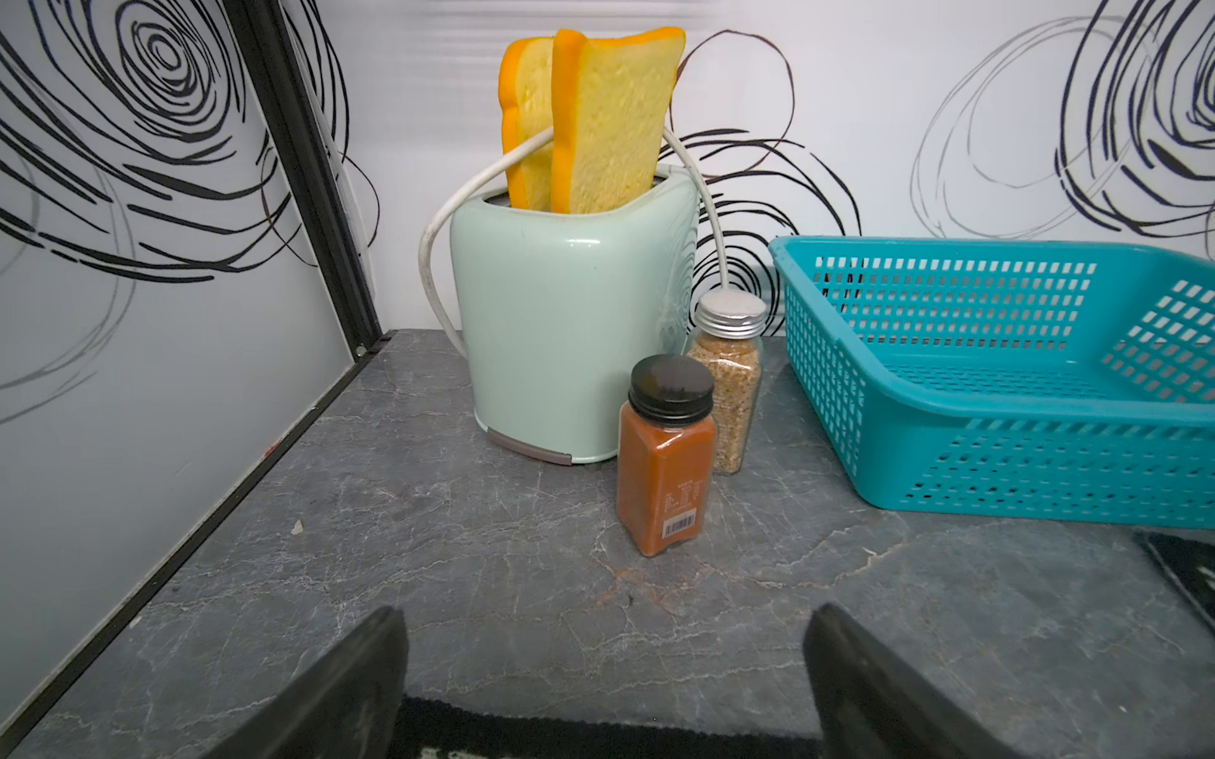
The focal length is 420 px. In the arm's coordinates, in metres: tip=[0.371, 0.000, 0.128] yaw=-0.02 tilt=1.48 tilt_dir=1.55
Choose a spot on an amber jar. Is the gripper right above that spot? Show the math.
Amber jar: pixel (668, 431)
Spot straight below the gripper: below the picture
Error right in the picture ≈ 0.032 m
Error up in the picture ≈ 0.106 m
Picture right, in the arm's axes = (cos(yaw), sin(yaw)) = (cos(-0.02), sin(-0.02)) = (1.000, -0.020)
Picture up, in the arm's axes = (-sin(yaw), cos(yaw)) = (0.020, 1.000)
Move = error right × picture right + error up × picture up = 0.032 × (1.000, -0.020) + 0.106 × (0.020, 1.000) = (0.034, 0.105) m
Target = tip + move = (0.371, 0.000) + (0.034, 0.105) = (0.405, 0.105) m
Length of the move = √(0.034² + 0.105²) = 0.110 m
Lined up (within 0.02 m)? 0.110 ≥ 0.02, so no
